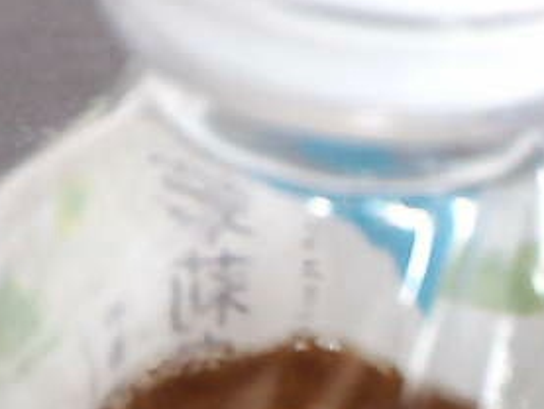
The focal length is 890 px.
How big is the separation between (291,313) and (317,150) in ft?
0.342

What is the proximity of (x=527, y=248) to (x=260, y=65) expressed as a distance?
0.566ft

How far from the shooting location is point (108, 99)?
0.421 m

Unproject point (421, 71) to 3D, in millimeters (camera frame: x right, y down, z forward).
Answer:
(76, -67, 459)

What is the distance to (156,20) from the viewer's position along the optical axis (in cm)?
48.5

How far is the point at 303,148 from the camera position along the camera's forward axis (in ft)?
1.313

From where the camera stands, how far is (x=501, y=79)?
0.457m

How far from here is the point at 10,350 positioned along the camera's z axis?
29.6 cm

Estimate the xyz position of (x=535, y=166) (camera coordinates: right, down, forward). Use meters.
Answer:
(0.118, -0.017, 0.396)

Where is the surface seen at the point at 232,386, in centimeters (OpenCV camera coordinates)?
(-1.3, 6.0, 28.9)

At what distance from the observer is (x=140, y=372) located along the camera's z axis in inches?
11.49

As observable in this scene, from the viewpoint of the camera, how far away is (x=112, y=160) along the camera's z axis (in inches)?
15.10

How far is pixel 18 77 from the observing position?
1.408 feet

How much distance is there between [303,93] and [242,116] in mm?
38

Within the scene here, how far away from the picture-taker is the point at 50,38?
1.509 ft
